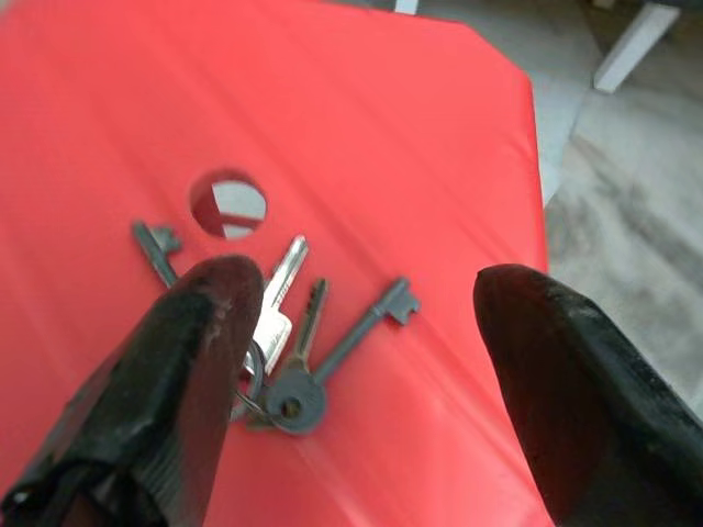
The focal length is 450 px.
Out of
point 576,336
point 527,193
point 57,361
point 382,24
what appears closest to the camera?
point 576,336

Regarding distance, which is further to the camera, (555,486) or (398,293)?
(398,293)

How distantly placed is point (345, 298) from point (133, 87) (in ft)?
0.458

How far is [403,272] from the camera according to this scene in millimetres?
173

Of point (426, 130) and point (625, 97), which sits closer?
point (426, 130)

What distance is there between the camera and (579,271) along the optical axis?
696 millimetres

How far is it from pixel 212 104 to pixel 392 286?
0.387ft

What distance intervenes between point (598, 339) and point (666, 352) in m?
0.738

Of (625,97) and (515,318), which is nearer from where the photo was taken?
(515,318)

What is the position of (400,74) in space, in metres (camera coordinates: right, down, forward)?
(0.025, -0.093, 0.221)

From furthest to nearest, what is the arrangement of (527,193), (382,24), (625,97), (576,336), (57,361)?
(625,97)
(382,24)
(527,193)
(57,361)
(576,336)

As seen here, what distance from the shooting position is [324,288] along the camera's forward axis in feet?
0.540

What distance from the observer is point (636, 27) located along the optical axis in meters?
0.768

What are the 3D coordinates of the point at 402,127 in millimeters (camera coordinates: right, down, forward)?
(25, -62, 206)

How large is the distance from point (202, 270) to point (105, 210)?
0.386ft

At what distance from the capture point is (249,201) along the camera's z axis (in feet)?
0.604

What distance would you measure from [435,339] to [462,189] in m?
0.071

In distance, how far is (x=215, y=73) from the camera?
20.9 centimetres

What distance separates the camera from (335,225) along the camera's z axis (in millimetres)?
180

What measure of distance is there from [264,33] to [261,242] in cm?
11.7

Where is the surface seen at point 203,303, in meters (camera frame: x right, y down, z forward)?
(-0.023, 0.007, 0.069)

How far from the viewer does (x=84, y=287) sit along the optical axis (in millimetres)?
162

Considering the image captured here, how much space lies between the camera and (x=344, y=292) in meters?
0.168
